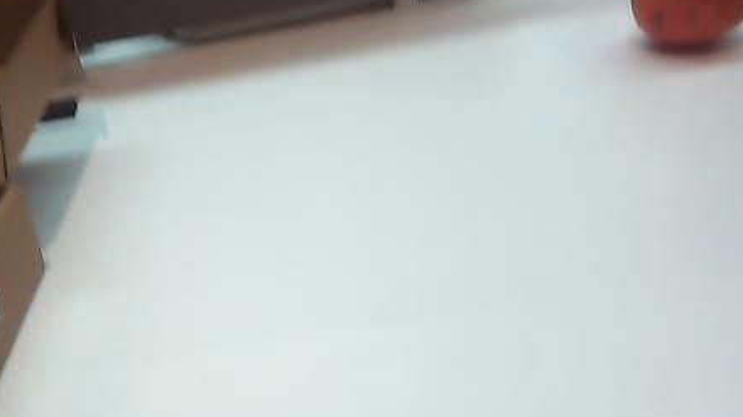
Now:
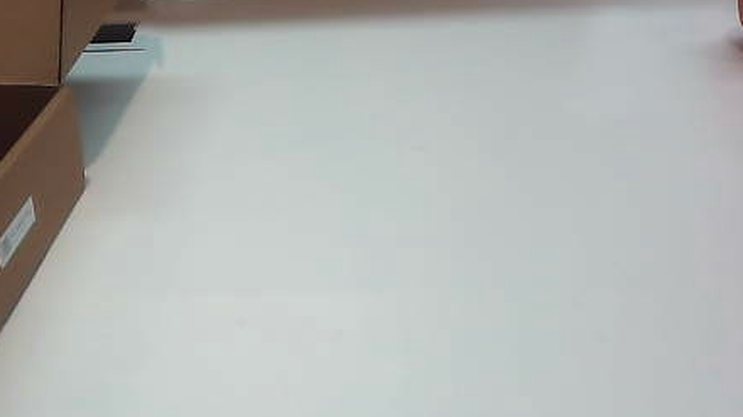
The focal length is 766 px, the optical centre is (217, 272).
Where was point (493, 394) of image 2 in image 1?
[437, 416]
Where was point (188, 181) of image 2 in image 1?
[141, 250]
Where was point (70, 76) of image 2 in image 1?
[18, 163]
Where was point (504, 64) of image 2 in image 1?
[424, 93]
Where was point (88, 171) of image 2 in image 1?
[45, 253]
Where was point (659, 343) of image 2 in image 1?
[582, 346]
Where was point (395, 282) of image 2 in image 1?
[341, 322]
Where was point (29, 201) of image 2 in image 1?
out of view
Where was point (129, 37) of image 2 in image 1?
[72, 113]
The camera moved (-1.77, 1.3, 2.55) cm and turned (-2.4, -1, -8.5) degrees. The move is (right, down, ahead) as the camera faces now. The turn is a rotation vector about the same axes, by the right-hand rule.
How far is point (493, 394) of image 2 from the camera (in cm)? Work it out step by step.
In image 1: (437, 416)
Lens distortion: small
Corrected for the turn = (437, 416) rotated by (2.4, 1, 8.5) degrees = (428, 415)
Disparity in x = 428 - 493 = -65 px
Pixels from centre = 428 - 217 = 211 px
Depth = (focal length * move right - pixels from centre * move ahead) / disparity = (766 * (-1.77) - 211 * 2.55) / (-65) = (-1355.82 - 538.05) / (-65) = -1893.87 / (-65) = 29.1 cm
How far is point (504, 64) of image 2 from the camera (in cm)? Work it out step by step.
In image 1: (424, 93)
Lens distortion: small
Corrected for the turn = (424, 93) rotated by (2.4, 1, 8.5) degrees = (468, 92)
Disparity in x = 468 - 504 = -36 px
Pixels from centre = 468 - 217 = 251 px
Depth = (focal length * move right - pixels from centre * move ahead) / disparity = (766 * (-1.77) - 251 * 2.55) / (-36) = (-1355.82 - 640.05) / (-36) = -1995.87 / (-36) = 55.4 cm
